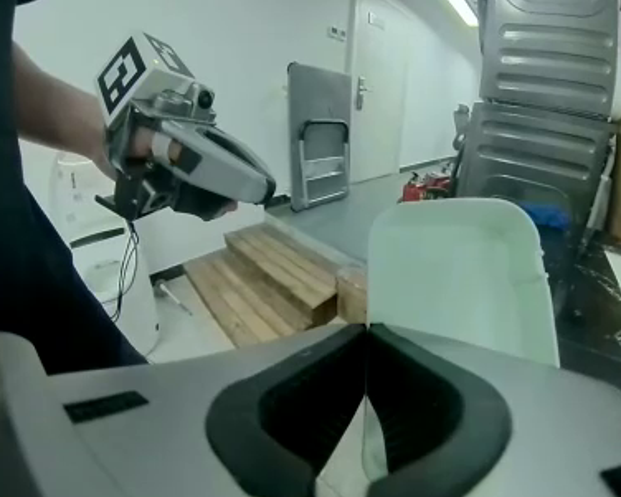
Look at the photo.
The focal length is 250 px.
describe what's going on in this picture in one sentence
a gripper with black-edged jaws is at a pale green plastic piece in a white-walled room, while a person on the left wears another gripper device with a black and white marker cube on it, near some wooden steps.
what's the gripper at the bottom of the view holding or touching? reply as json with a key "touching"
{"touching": "pale green plastic piece"}
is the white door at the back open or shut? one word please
shut
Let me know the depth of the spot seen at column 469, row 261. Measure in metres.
0.105
